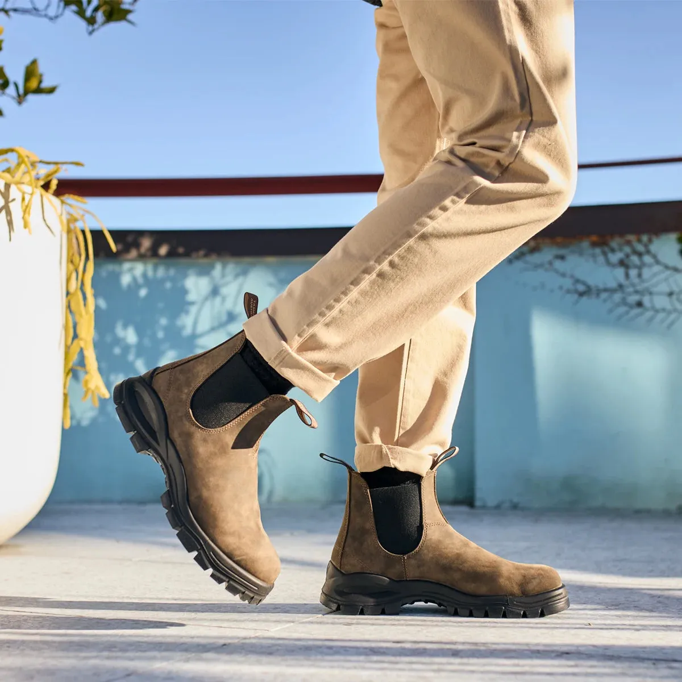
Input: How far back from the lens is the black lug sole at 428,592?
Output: 1.4 meters.
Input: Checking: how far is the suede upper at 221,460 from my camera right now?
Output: 1.3 meters.
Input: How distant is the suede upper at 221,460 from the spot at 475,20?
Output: 0.6 meters.
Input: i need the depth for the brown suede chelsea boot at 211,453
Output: 1.3 meters.
